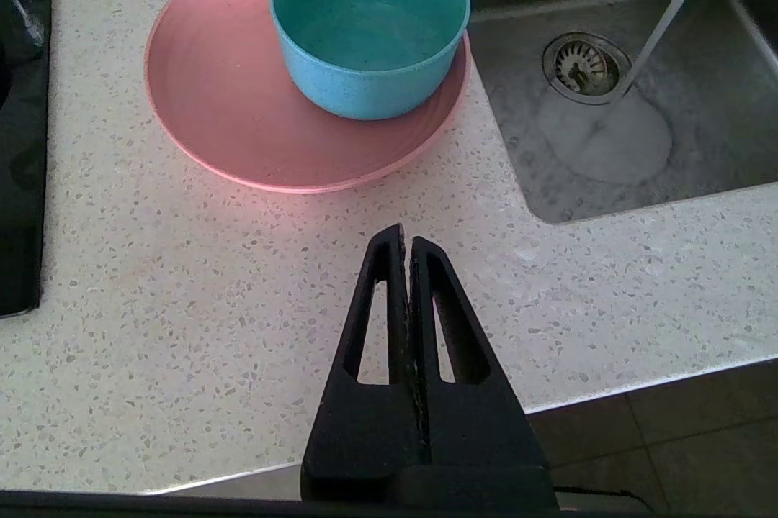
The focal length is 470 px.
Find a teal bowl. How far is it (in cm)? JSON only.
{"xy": [367, 47], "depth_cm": 31.1}
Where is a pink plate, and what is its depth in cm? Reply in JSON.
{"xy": [238, 117], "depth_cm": 29.6}
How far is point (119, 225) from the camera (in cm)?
28.4
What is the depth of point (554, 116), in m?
0.313
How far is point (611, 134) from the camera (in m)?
0.308
